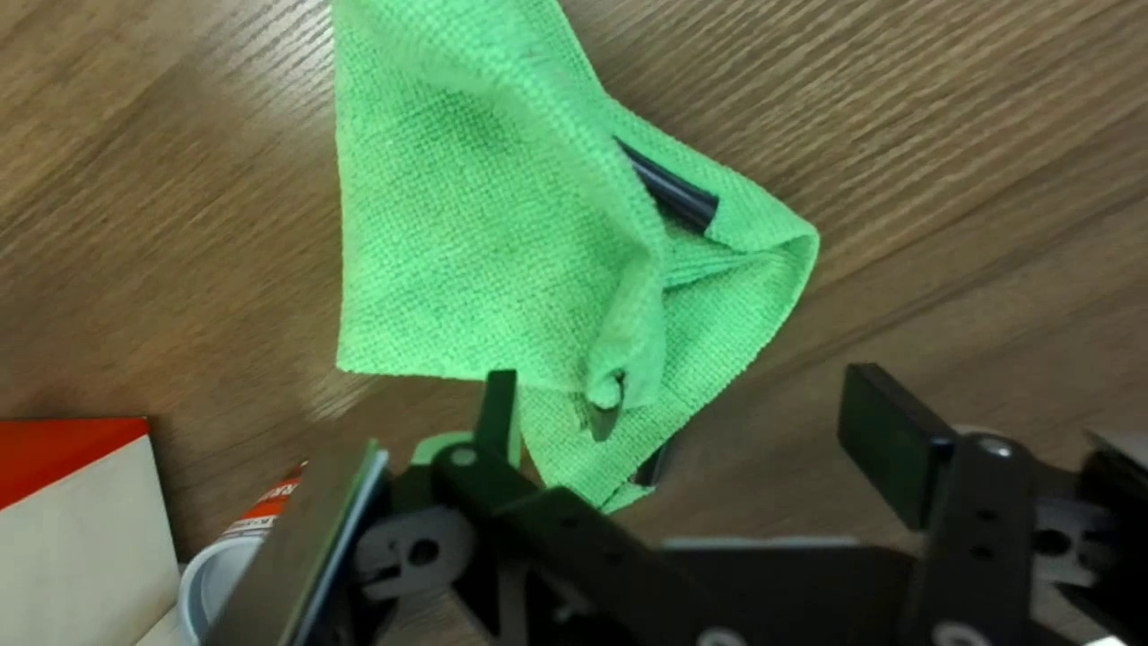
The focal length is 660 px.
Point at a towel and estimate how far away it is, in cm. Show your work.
Location: (467, 216)
Endpoints: (334, 93), (714, 398)
Size in the image = √((714 - 334)² + (398 - 93)²) = 487 px
Actual size ≈ 15.5 cm
Depth = focal length · actual size / size in the image = 660 · 15.5 / 487 = 21.0 cm
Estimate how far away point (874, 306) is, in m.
0.219
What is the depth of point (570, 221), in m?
0.211
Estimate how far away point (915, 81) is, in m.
0.198
